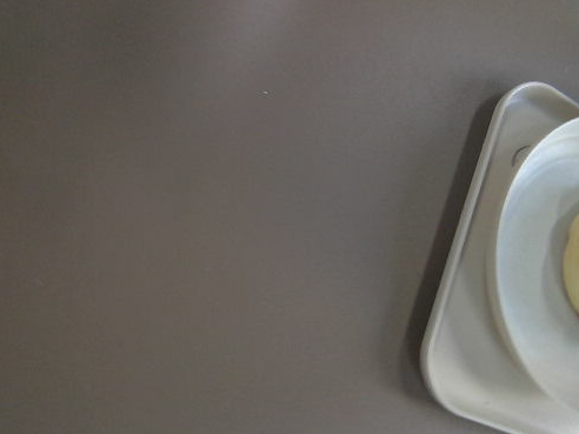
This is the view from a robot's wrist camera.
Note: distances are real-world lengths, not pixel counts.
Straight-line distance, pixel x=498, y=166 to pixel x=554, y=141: 47 mm.
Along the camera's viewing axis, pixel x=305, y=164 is 291 mm out.
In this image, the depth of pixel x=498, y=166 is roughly 348 mm.
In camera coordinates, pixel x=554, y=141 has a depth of 361 mm.
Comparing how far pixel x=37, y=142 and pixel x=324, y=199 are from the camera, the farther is pixel x=324, y=199.
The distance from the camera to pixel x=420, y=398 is 307 mm.
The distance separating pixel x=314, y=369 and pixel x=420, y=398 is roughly 70 mm.
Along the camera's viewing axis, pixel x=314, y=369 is 281 mm out.
